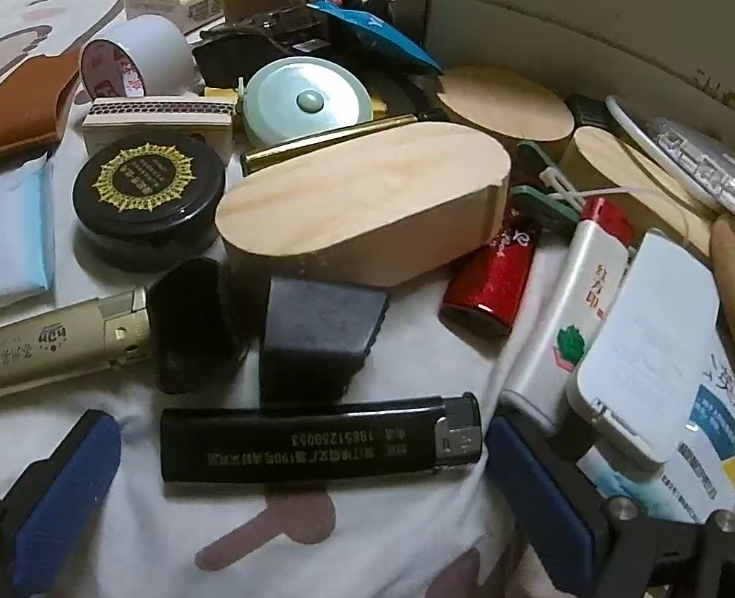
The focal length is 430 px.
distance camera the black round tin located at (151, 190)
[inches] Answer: about 4.4 inches
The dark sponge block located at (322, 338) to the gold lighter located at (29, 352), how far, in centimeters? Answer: about 7.6 centimeters
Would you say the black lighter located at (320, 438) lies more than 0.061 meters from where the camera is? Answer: yep
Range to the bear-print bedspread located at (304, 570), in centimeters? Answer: about 8.8 centimeters
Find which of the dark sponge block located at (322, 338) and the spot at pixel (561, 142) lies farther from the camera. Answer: the spot at pixel (561, 142)
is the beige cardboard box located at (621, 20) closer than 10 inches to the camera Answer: yep
